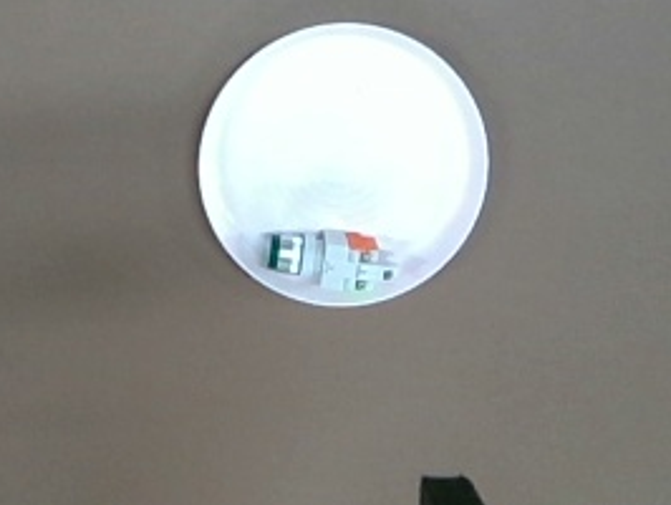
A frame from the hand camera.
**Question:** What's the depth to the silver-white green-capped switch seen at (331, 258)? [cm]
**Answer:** Approximately 62.7 centimeters

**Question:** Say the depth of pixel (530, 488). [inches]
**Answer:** Approximately 28.5 inches

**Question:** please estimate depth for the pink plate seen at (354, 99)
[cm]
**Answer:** Approximately 62.7 centimeters

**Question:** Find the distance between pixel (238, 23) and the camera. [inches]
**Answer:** Approximately 24.1 inches

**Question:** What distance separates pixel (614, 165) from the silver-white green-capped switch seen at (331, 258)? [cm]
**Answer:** Approximately 19.6 centimeters

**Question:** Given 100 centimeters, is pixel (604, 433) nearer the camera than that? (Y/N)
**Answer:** Y

